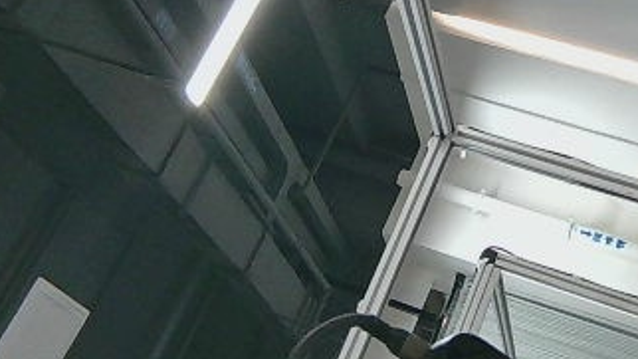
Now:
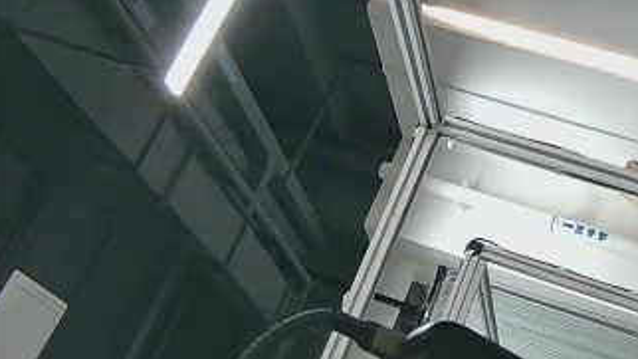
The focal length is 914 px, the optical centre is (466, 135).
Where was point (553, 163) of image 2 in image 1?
[566, 173]
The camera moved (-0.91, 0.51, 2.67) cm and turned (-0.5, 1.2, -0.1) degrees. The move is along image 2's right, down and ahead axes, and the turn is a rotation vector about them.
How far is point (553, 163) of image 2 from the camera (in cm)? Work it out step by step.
Match in image 1: (566, 173)
Lens distortion: small
Without the rotation = (566, 173) rotated by (0.5, -1.2, 0.1) degrees = (547, 165)
Disparity in x = 547 - 553 = -6 px, too small to triangulate
Depth: about 147.9 cm
